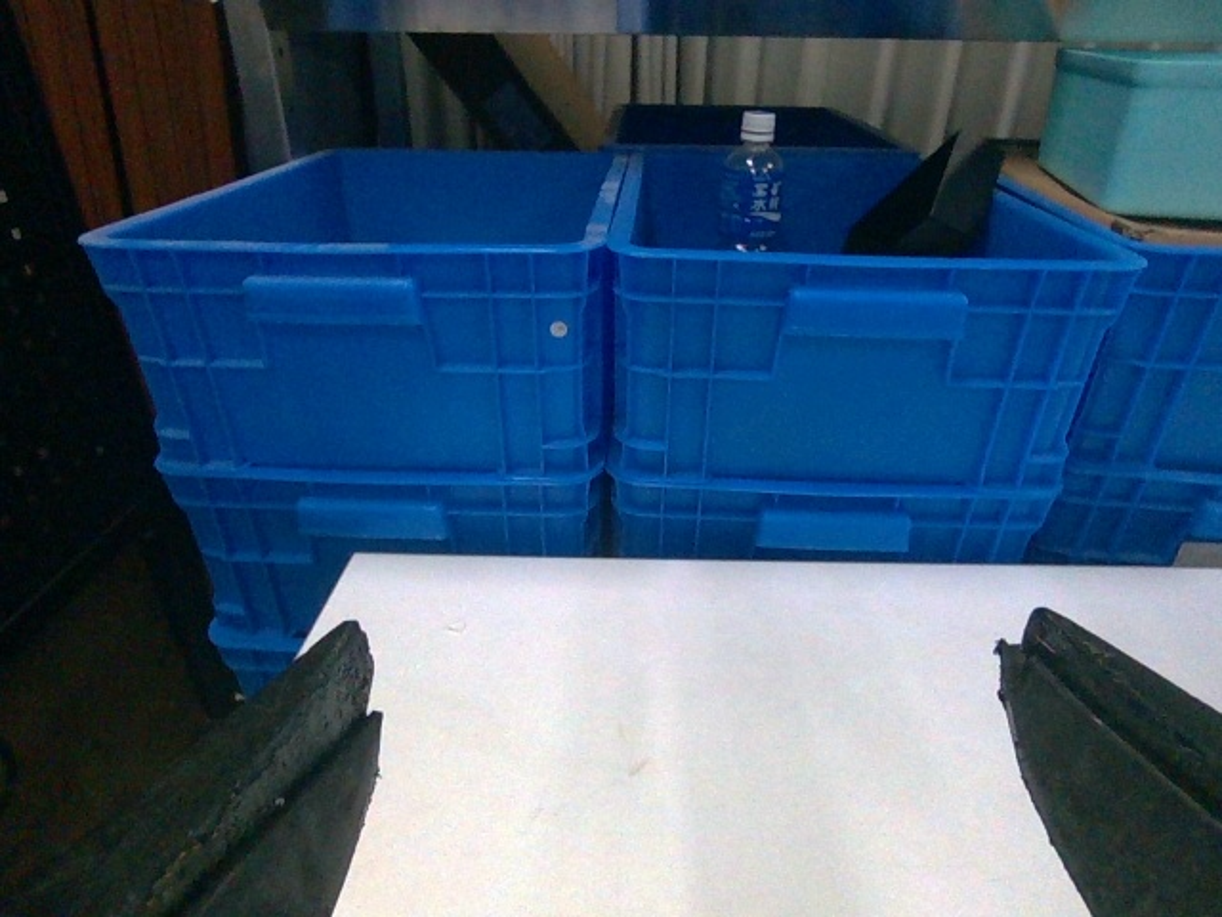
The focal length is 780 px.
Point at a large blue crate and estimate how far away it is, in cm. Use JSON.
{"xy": [728, 520], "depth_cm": 53.9}
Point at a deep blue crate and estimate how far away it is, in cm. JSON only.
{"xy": [277, 535], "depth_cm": 55.2}
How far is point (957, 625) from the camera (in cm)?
48.0
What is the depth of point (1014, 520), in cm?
53.5
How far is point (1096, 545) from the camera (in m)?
0.581
